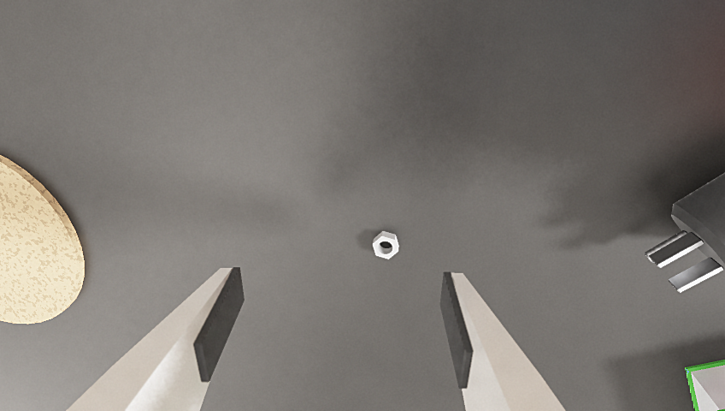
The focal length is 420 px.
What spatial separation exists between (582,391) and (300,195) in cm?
16.0

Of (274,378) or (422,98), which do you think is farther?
(274,378)

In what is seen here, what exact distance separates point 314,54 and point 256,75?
0.080 ft

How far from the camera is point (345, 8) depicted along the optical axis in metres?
0.15

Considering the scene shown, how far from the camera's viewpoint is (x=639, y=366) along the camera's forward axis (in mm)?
188

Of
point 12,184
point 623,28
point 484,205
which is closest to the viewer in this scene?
point 623,28

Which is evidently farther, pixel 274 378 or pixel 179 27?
pixel 274 378

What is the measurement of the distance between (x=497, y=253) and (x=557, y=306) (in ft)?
0.12

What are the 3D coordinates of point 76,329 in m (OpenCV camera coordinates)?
(-0.154, 0.067, 0.226)

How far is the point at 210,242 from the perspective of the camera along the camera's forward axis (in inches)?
7.56

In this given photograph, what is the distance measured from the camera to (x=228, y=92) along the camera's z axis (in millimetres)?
163

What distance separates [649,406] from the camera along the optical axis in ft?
0.64

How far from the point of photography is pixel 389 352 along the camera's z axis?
0.667ft

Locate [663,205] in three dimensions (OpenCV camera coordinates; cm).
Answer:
(11.4, 0.0, 15.8)

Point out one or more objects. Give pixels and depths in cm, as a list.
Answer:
- nut (386, 251): 17.9 cm

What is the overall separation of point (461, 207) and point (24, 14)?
0.610 ft

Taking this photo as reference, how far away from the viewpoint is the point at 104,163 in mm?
183

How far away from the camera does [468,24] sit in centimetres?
14.2
